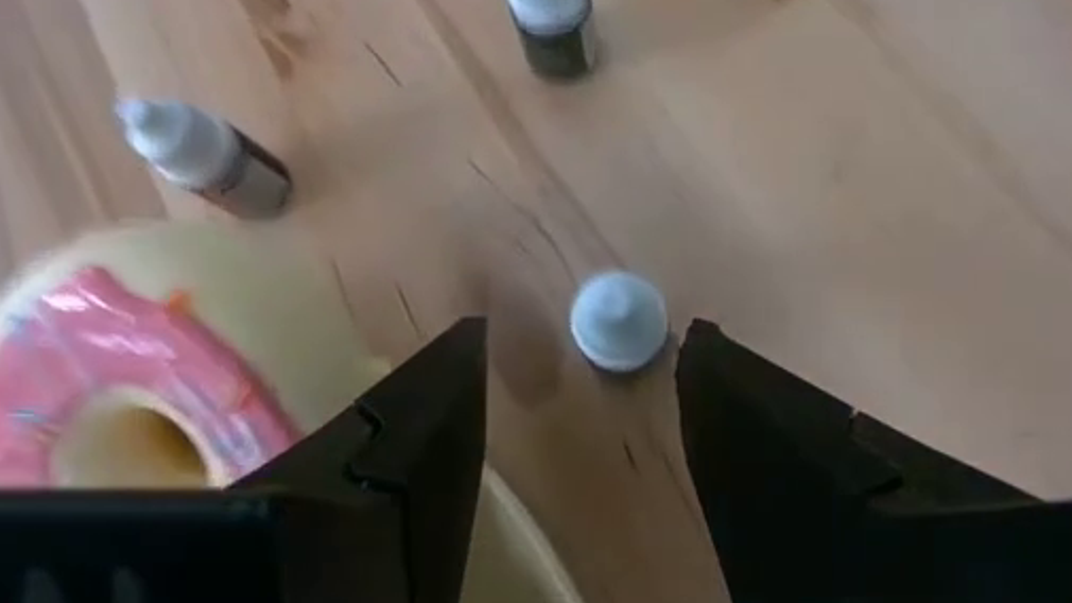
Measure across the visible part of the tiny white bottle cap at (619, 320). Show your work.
Actual size ≈ 2.0 cm
Edge pixels: (619, 272), (619, 370)
Apparent size = 370 - 272 = 98 px
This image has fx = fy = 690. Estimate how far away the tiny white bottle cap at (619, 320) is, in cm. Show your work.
Depth = focal length * actual size / apparent size = 690 * 2.0 / 98 = 14.1 cm
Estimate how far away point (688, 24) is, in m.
0.176
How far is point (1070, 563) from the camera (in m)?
0.040
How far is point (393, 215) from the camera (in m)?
0.175
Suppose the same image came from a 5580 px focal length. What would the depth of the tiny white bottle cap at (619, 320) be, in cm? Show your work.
Depth = focal length * actual size / apparent size = 5580 * 2.0 / 98 = 113.9 cm
